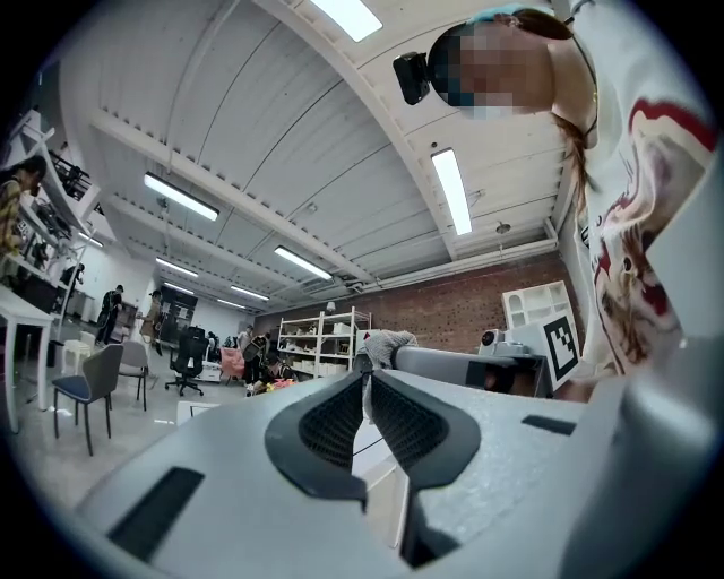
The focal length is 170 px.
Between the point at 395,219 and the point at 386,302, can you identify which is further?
the point at 386,302

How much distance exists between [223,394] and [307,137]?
4396 millimetres

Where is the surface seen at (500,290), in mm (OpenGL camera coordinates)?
(2389, -64, -2537)

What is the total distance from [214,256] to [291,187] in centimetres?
312.9

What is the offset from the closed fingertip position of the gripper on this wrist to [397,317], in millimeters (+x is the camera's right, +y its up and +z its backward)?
(710, -606, -3477)

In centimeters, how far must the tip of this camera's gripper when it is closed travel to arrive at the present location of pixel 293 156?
222.4

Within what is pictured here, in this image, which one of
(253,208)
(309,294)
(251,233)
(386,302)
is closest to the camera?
(253,208)

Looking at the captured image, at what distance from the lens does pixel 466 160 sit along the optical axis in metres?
1.458

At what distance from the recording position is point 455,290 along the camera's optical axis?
3043mm

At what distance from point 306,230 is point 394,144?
196.0 cm

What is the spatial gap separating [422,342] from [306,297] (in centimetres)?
408.4

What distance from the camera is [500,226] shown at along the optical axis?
1829 millimetres

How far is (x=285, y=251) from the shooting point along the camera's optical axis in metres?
2.628

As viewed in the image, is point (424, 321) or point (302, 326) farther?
point (302, 326)

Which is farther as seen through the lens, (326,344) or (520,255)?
(326,344)

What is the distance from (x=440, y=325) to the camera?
301.0 centimetres

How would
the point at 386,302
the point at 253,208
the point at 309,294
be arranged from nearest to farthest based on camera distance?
the point at 253,208 → the point at 386,302 → the point at 309,294

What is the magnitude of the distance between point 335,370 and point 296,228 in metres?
2.762

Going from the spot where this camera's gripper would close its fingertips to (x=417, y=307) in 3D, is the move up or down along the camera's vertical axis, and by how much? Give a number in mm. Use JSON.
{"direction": "down", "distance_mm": 368}

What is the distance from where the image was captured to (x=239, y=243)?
3079mm

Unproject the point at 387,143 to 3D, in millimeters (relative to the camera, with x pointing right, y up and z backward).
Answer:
(236, 1452, -1424)

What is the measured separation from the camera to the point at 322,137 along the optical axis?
4.511ft

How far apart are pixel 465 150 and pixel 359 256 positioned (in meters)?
2.533

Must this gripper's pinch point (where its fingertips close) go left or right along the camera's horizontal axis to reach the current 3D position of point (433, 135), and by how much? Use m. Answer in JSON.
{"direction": "right", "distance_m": 0.674}

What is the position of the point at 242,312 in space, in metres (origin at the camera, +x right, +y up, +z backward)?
(-4.634, -1.005, -5.710)

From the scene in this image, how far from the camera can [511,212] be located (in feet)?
6.523

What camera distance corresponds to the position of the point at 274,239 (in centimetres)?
296.6
